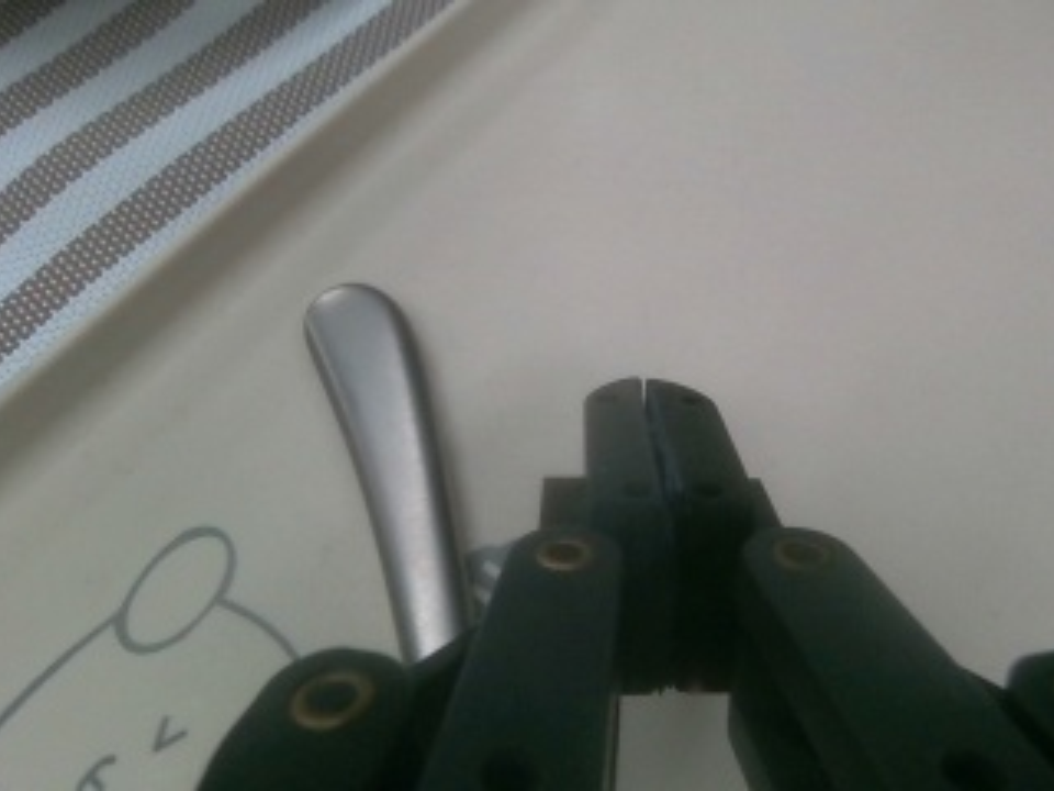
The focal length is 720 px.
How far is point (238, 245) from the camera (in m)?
0.14
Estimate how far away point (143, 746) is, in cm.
11.0
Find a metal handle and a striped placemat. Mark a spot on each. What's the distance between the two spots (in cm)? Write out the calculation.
Metal handle: pixel (357, 331), depth ~ 13.4 cm
Striped placemat: pixel (80, 117), depth ~ 15.3 cm
Offset in the image plane ~ 8.1 cm
Depth offset = 15.3 - 13.4 = 1.9 cm
Distance = sqrt(offset in the image plane**2 + depth offset**2) = sqrt(8.1**2 + 1.9**2) = 8.3 cm
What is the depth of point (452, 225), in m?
0.14
